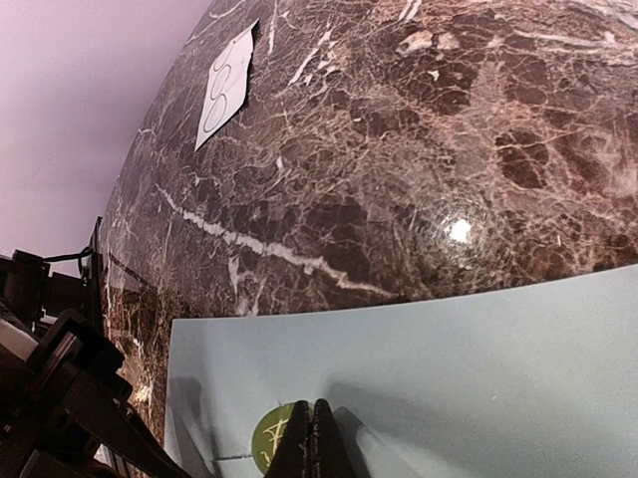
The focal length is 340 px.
The estimated depth of the surface at column 70, row 168 from the camera is 0.49 m.
Looking through the camera, the surface at column 227, row 291 is about 0.16 m away.
Looking at the surface at column 385, row 215 and the surface at column 210, row 287, what sits nearer the lens is the surface at column 385, row 215.
In this image, the surface at column 182, row 36 is behind the surface at column 473, row 303 by roughly 0.39 m.
The surface at column 391, row 16 and the surface at column 227, row 291 are 0.15 m apart.
Along the camera's viewing axis, the surface at column 391, row 16 is 0.13 m out.
